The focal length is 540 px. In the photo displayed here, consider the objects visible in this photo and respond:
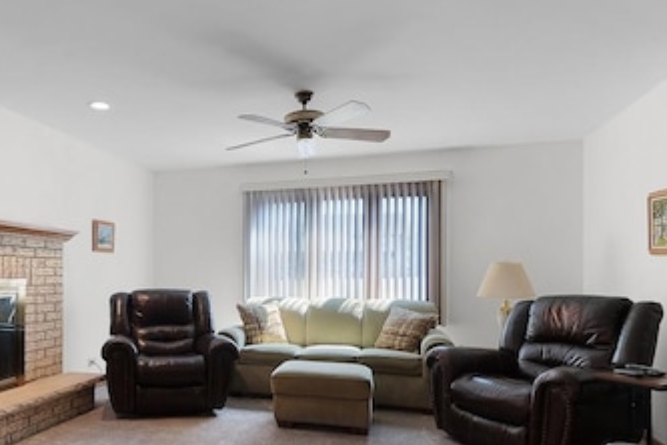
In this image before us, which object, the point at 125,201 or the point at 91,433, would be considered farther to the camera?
the point at 125,201

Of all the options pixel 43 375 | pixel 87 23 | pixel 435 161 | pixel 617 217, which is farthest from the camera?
pixel 435 161

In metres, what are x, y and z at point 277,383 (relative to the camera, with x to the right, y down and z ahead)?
(-0.43, 1.20, 3.91)

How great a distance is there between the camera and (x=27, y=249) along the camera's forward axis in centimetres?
393

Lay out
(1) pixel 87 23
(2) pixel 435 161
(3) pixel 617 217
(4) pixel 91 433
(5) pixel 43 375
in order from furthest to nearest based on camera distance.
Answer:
(2) pixel 435 161 → (3) pixel 617 217 → (5) pixel 43 375 → (4) pixel 91 433 → (1) pixel 87 23

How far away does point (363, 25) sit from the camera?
3.00 m

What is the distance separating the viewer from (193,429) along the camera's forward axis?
3.70 m

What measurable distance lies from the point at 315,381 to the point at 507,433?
1.23 meters

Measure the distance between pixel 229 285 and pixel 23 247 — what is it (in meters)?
2.71

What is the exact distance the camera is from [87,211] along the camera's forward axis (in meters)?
5.00

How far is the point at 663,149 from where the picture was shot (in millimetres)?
4244

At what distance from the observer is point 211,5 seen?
2.64 metres

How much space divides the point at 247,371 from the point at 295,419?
3.91 ft

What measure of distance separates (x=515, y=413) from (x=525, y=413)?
64 millimetres

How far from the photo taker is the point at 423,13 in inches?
116

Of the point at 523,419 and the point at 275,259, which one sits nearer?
the point at 523,419

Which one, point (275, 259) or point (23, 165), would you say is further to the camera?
point (275, 259)

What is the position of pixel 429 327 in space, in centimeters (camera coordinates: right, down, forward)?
(83, 98, 519)

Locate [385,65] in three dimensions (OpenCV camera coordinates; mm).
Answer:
(273, -954, 3587)

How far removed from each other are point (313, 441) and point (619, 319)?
2175 millimetres

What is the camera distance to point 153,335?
443cm

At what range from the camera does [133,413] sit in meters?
3.89

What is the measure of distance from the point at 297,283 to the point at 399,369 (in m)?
1.75
